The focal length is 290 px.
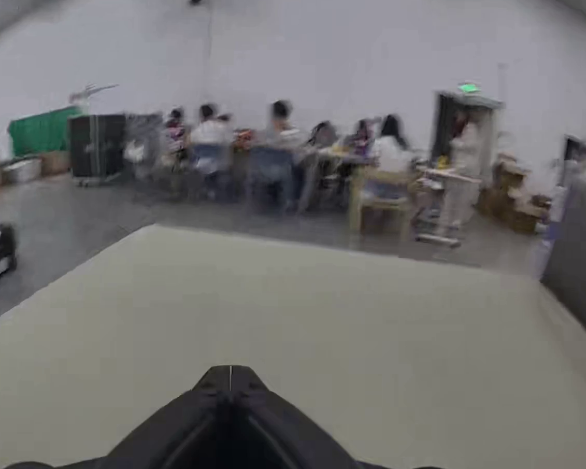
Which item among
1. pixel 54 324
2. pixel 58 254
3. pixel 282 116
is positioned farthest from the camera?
pixel 282 116

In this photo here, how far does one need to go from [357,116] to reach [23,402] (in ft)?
19.757

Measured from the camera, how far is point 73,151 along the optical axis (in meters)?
3.879

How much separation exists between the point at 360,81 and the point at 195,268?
5484 millimetres

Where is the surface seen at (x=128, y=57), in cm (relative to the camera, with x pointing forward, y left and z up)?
(515.8, 351.5, 412.7)

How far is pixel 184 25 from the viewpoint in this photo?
4.963 m

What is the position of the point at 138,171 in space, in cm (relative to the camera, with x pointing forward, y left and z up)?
(320.0, 186.0, 79.3)

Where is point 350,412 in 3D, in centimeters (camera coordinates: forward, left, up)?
(50.5, -12.6, -34.2)

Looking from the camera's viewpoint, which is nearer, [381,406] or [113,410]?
[113,410]

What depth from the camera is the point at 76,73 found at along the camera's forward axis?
16.237ft

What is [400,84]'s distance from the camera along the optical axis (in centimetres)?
516.5

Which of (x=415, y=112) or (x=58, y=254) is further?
(x=415, y=112)

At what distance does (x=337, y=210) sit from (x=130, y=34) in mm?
5945

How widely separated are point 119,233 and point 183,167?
3.725ft

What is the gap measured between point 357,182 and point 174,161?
2318mm

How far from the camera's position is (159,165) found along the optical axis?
3.343 metres

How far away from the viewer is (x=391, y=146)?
265.1cm

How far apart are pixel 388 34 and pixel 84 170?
622.7 cm

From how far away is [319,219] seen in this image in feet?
12.305

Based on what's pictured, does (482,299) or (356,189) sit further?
(356,189)

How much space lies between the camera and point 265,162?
2972 mm

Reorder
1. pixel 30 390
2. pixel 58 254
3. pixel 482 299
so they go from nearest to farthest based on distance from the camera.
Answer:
pixel 30 390 → pixel 482 299 → pixel 58 254

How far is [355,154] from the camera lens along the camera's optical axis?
3.140 metres
